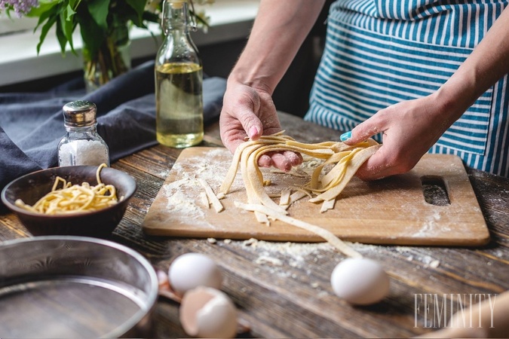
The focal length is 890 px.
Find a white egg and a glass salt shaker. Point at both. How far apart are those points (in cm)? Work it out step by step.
White egg: pixel (360, 281), depth ≈ 90.4 cm
Glass salt shaker: pixel (81, 136), depth ≈ 113.8 cm
Offset in the image plane ≈ 36.1 cm
Depth offset = 113.8 - 90.4 = 23.4 cm
Total distance = √(offset in the image plane² + depth offset²) = √(36.1² + 23.4²) = 43.0 cm
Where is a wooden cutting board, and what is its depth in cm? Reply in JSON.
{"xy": [348, 214], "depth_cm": 109.0}
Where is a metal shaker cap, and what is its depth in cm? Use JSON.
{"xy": [80, 114], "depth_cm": 109.9}
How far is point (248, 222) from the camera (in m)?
1.064
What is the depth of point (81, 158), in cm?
112.7
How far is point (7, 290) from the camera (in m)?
0.919
